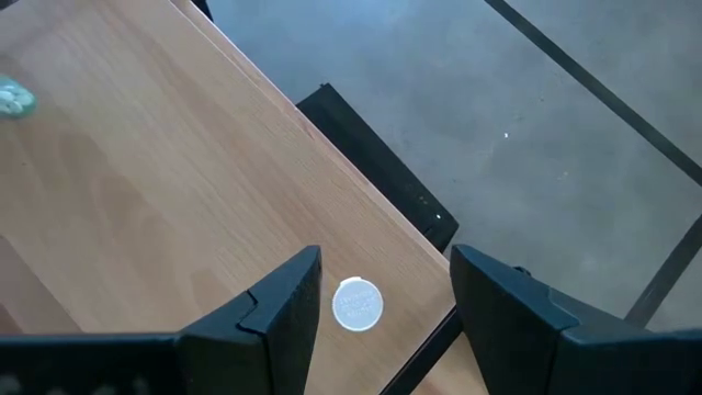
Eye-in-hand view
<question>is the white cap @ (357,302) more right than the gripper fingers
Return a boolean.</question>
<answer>false</answer>
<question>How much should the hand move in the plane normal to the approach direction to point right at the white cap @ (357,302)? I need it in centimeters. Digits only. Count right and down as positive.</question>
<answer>-1.2, 6.2</answer>
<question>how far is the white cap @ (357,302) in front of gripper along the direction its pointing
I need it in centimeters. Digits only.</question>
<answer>6.1</answer>
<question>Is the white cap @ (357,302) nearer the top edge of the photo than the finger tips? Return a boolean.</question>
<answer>false</answer>
